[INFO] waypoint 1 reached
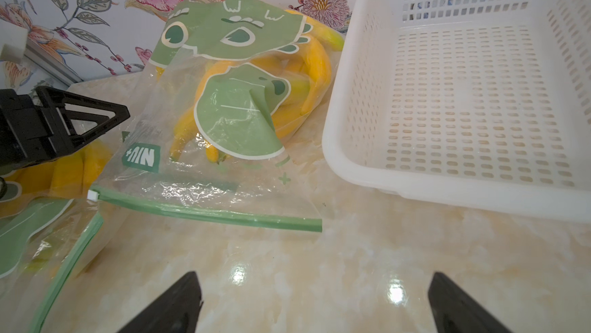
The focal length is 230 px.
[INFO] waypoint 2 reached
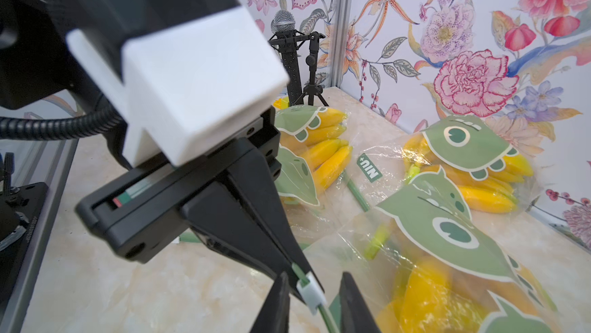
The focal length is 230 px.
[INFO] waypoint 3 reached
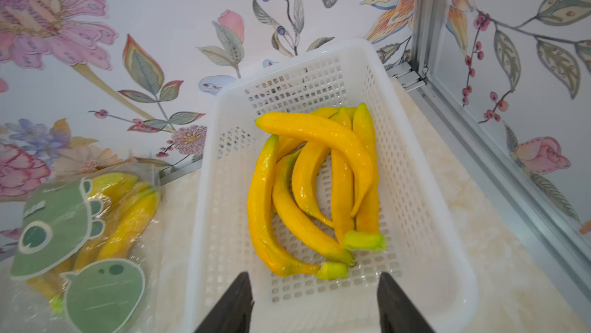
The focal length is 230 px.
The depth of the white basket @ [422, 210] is 22.5 cm.
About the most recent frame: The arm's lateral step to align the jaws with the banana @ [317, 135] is 0.3 cm left.
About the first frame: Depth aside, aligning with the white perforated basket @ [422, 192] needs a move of 6.8 cm right and 0.3 cm up.
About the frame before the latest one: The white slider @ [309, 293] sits 1.4 cm from the gripper's fingertips.
